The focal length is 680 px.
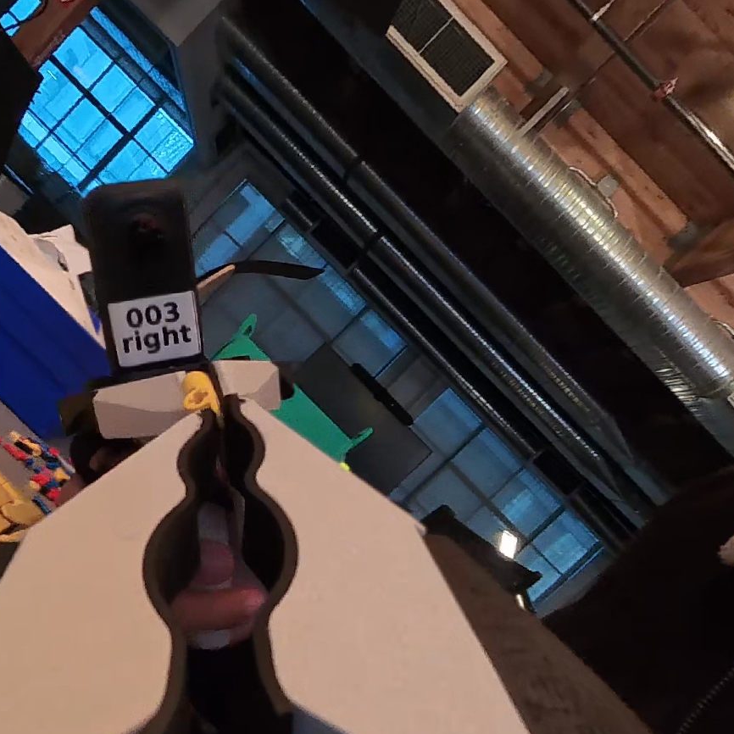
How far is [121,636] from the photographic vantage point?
7.2 centimetres

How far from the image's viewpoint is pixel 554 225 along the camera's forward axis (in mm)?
4043

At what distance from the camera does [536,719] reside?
7.1cm

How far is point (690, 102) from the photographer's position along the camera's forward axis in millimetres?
4056

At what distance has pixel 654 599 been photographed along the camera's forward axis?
1.264ft
